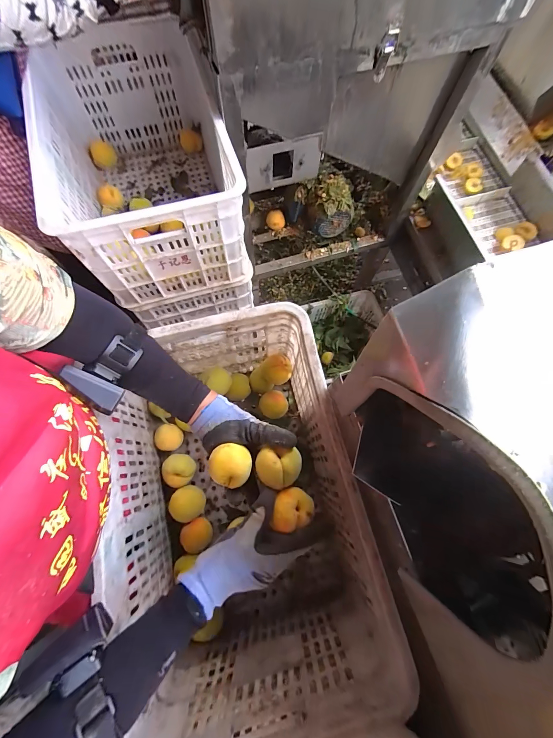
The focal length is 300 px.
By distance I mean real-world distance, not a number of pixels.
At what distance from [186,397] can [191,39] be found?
71.7 centimetres

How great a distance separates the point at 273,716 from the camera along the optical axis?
36.8 cm

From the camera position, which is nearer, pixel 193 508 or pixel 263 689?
pixel 263 689

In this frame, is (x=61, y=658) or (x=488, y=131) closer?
(x=61, y=658)

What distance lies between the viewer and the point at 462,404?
0.471ft

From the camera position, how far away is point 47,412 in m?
0.216

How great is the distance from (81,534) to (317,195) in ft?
3.665

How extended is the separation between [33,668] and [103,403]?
0.782 feet

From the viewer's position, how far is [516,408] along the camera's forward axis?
14.2cm

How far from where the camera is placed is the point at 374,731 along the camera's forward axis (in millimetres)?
320

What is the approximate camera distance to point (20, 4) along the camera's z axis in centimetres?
40.1

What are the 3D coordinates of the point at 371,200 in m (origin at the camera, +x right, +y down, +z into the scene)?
(0.379, -0.674, 1.187)

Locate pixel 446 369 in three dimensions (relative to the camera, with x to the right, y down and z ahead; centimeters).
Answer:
(8.5, 0.0, 14.8)

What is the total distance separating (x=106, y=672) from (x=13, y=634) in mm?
141

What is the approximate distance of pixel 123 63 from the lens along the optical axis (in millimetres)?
701

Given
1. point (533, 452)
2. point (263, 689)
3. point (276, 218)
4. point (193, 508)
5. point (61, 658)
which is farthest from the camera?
point (276, 218)

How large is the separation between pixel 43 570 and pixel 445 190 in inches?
53.20

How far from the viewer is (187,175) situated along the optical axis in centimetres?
88.3

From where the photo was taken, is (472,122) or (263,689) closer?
(263,689)

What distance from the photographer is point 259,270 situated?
114.0 cm

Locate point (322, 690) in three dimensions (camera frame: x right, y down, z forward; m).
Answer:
(0.060, 0.416, 0.384)

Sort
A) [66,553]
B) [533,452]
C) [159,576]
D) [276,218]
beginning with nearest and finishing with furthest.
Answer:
1. [533,452]
2. [66,553]
3. [159,576]
4. [276,218]

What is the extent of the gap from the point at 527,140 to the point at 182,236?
4.366 feet
